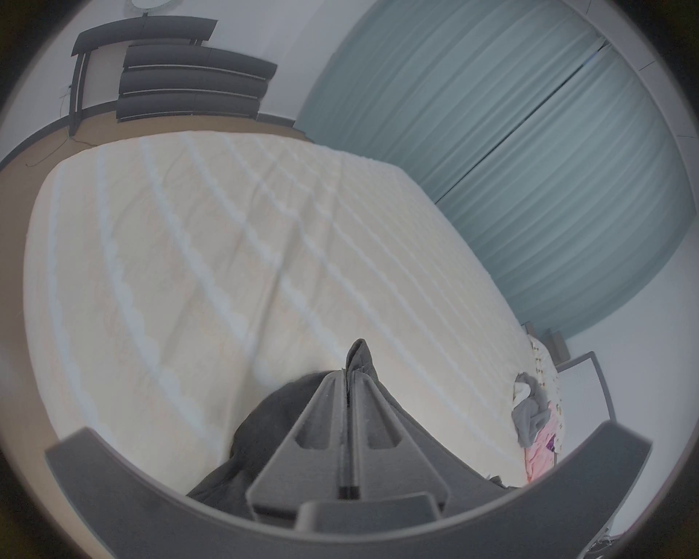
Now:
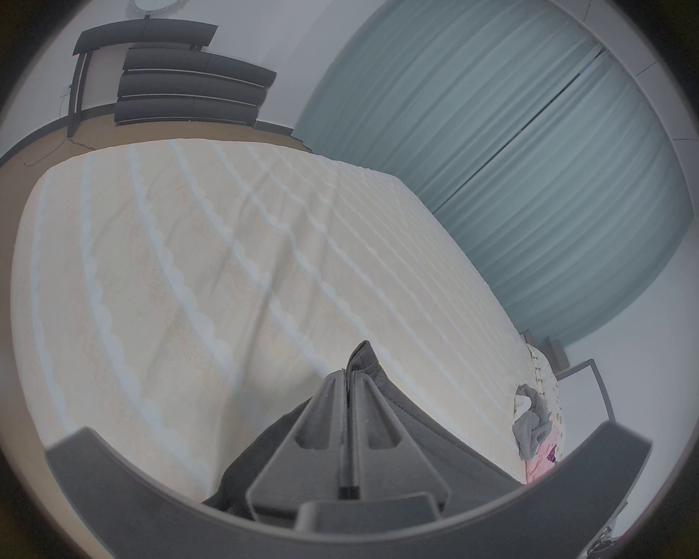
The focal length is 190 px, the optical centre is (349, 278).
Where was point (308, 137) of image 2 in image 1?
[310, 128]
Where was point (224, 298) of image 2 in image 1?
[240, 275]
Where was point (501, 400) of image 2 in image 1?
[500, 385]
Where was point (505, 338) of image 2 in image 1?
[506, 327]
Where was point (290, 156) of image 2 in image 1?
[295, 147]
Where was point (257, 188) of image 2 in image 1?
[265, 177]
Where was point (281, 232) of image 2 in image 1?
[290, 217]
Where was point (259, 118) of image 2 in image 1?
[261, 110]
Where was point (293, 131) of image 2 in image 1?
[295, 123]
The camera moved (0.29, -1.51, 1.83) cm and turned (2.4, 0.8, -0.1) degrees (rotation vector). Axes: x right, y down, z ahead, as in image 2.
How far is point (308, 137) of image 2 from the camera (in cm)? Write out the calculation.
Match in image 1: (310, 128)
Lens distortion: too large to triangulate
Depth by eye ≈ 170.7 cm
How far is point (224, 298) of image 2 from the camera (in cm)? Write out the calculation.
Match in image 1: (240, 275)
Lens distortion: too large to triangulate
Depth by eye ≈ 16.2 cm
